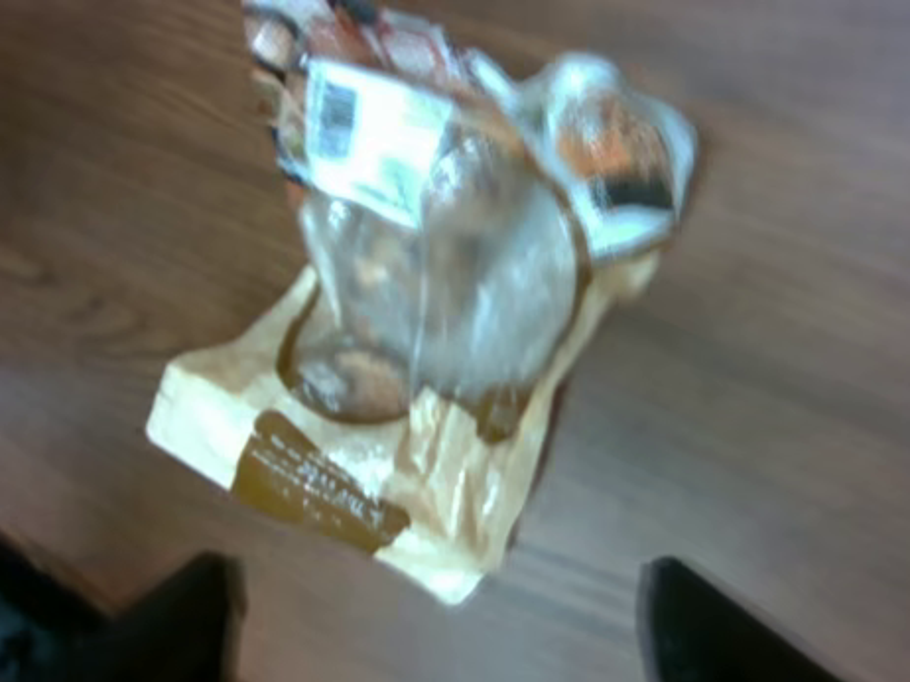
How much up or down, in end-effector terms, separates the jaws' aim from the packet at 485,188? Just 36 mm up.
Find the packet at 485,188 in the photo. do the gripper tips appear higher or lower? In the photo, the gripper tips appear lower than the packet at 485,188.
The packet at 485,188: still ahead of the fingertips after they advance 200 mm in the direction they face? No
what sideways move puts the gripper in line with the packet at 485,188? 8 mm right or so.
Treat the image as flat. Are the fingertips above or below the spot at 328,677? In the image, the fingertips are above the spot at 328,677.
